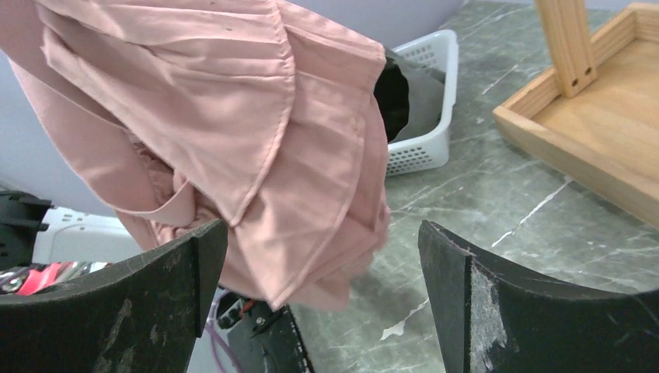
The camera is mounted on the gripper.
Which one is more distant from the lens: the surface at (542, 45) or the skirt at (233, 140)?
the surface at (542, 45)
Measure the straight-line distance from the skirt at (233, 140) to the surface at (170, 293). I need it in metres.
0.116 metres
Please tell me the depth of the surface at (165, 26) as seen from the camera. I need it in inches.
7.4 inches
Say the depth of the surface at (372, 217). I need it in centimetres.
22.8 centimetres
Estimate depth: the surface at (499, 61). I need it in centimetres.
61.2 centimetres
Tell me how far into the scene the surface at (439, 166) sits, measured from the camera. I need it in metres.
0.535 metres
